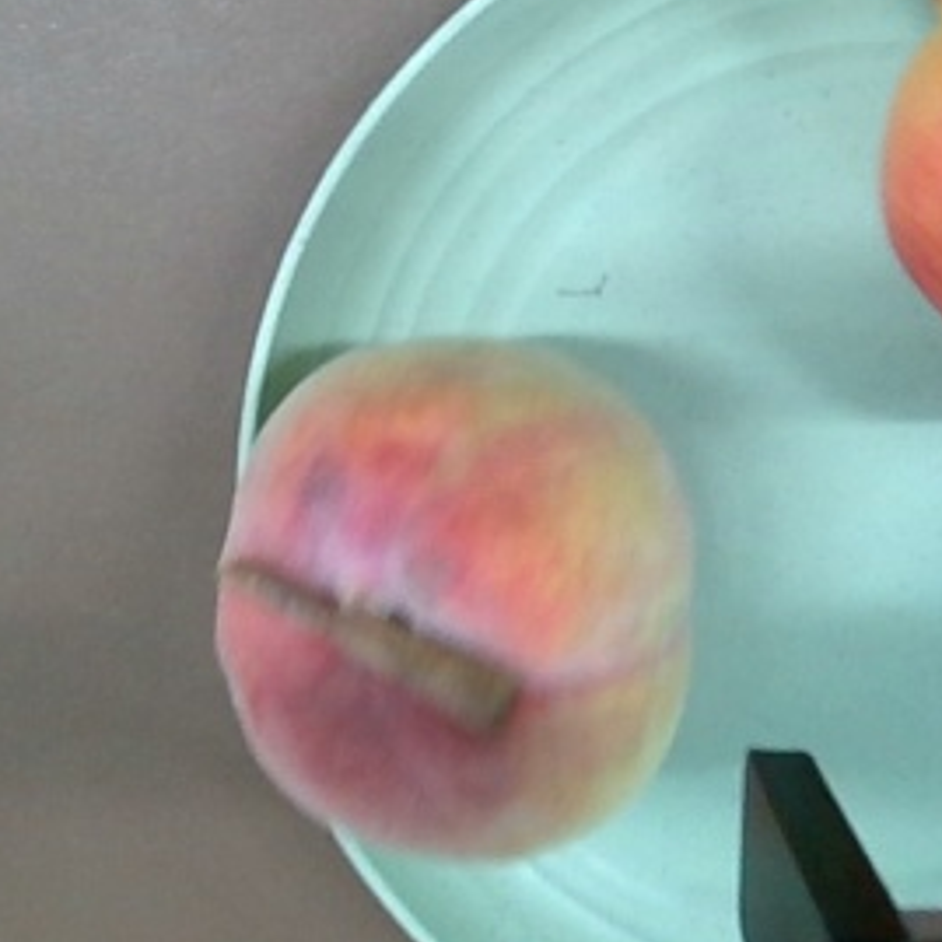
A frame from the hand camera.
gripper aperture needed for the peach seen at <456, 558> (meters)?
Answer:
I'd say 0.072 meters.
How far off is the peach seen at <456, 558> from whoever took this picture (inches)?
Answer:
The peach seen at <456, 558> sits about 7.6 inches away.
